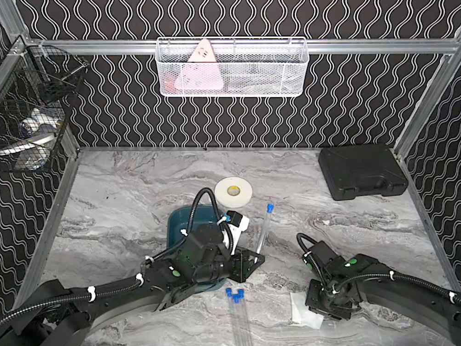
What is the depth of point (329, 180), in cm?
109.7
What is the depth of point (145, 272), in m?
0.585
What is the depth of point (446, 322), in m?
0.472
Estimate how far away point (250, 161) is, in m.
1.194
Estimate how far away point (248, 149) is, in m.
1.258
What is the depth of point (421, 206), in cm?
114.3
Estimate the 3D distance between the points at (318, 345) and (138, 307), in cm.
49.3
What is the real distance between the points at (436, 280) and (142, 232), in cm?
82.7
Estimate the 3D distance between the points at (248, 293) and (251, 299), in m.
0.017
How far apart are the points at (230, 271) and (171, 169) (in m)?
0.543
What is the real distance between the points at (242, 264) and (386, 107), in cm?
77.5
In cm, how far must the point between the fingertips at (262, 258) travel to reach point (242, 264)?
10.8
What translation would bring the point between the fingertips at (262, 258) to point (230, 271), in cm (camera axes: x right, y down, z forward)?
-7.7, 1.1, -8.2
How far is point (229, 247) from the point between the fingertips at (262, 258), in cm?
13.8
